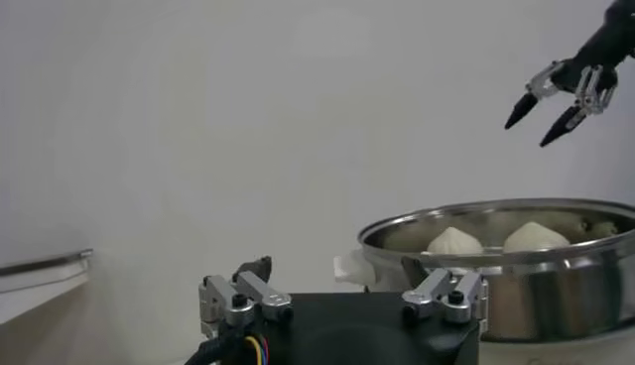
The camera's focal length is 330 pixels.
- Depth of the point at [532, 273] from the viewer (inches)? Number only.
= 9.5
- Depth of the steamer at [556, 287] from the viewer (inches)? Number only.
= 9.4
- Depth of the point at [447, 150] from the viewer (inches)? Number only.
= 26.5
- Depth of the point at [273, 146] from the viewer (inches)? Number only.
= 24.9
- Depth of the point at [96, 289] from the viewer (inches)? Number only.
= 23.8
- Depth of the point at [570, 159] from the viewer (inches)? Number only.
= 27.7
